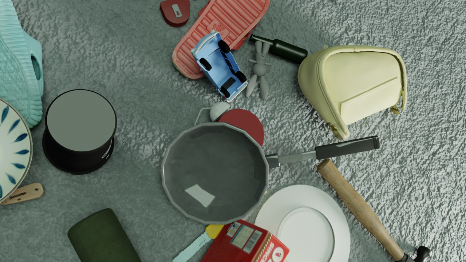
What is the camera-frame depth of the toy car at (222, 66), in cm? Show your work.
Edges: (200, 38), (240, 92)
Actual size across the line of sight ≈ 11.8 cm
Size in the image = √((240 - 200)² + (92 - 38)²) = 67 px
Focal length ≈ 330 px
Depth = focal length × actual size / size in the image = 330 × 11.8 / 67 = 58.1 cm
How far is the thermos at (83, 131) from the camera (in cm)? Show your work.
Edges: (79, 89), (79, 174)
Actual size across the line of sight ≈ 11.8 cm
Size in the image = 174 - 89 = 85 px
Depth = focal length × actual size / size in the image = 330 × 11.8 / 85 = 45.8 cm
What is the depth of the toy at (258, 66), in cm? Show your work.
Edges: (266, 42), (260, 97)
Actual size across the line of sight ≈ 11.0 cm
Size in the image = √((266 - 260)² + (97 - 42)²) = 55 px
Depth = focal length × actual size / size in the image = 330 × 11.0 / 55 = 66.0 cm
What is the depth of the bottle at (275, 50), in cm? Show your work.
Edges: (249, 37), (305, 58)
Actual size across the line of sight ≈ 12.3 cm
Size in the image = √((305 - 249)² + (58 - 37)²) = 60 px
Depth = focal length × actual size / size in the image = 330 × 12.3 / 60 = 67.7 cm
